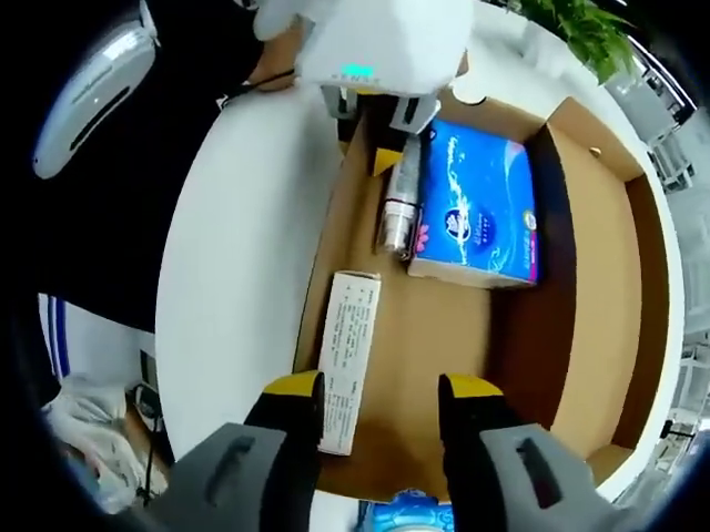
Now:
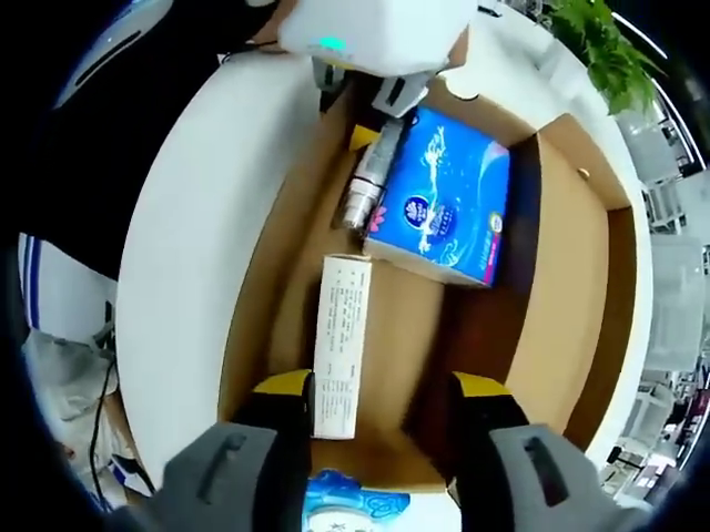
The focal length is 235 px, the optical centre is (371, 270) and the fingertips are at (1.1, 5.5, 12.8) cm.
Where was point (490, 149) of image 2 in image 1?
[508, 148]
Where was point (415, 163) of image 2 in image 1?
[444, 176]
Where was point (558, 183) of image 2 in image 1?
[576, 168]
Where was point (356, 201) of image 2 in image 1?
[393, 223]
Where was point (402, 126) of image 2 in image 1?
[419, 143]
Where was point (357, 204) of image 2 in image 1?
[395, 226]
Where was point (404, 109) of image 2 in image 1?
[422, 124]
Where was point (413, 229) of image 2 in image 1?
[456, 242]
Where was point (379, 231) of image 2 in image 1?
[425, 249]
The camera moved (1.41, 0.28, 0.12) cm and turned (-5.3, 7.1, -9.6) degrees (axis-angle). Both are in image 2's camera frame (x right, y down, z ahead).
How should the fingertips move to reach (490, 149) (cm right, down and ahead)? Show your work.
In image 1: (508, 148)
Lens distortion: too large to triangulate
Estimated depth ~ 16.6 cm
Right of the camera ~ 10.4 cm
Down from the camera ~ -10.6 cm
Offset = (right, down, depth) - fingertips = (10.4, -10.6, 16.6) - (1.1, 5.5, 12.8) = (9.3, -16.1, 3.8) cm
If I closed now, would that point be between the fingertips? no
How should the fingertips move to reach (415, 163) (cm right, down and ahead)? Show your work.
In image 1: (444, 176)
Lens distortion: too large to triangulate
Estimated depth ~ 15.5 cm
Right of the camera ~ 3.2 cm
Down from the camera ~ -7.7 cm
Offset = (right, down, depth) - fingertips = (3.2, -7.7, 15.5) - (1.1, 5.5, 12.8) = (2.1, -13.2, 2.7) cm
If I closed now, would that point be between the fingertips? no
